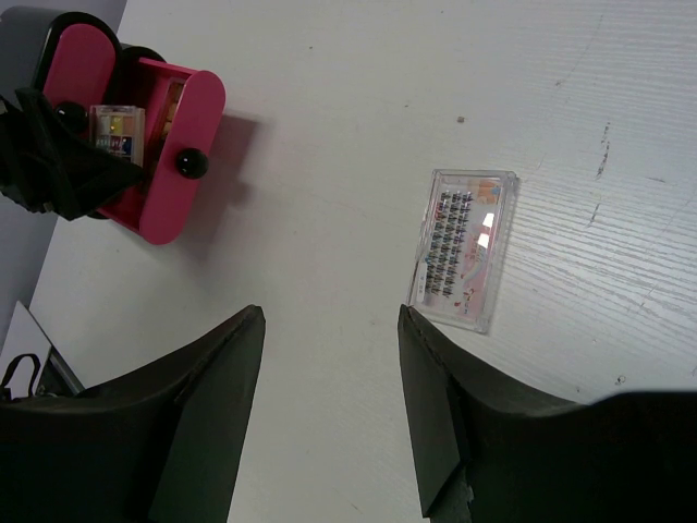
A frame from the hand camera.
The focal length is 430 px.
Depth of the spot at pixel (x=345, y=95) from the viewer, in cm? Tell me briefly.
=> Estimated at 41.8 cm.
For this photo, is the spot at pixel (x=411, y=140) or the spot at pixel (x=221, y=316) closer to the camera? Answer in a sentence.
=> The spot at pixel (x=411, y=140) sits closer.
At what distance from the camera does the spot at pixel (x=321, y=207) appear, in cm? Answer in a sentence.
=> The depth is 41.4 cm.
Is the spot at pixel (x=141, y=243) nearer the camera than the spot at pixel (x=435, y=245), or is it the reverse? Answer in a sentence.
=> The nearer one is the spot at pixel (x=435, y=245).
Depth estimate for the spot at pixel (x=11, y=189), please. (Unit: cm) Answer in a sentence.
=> It's 34.1 cm away.
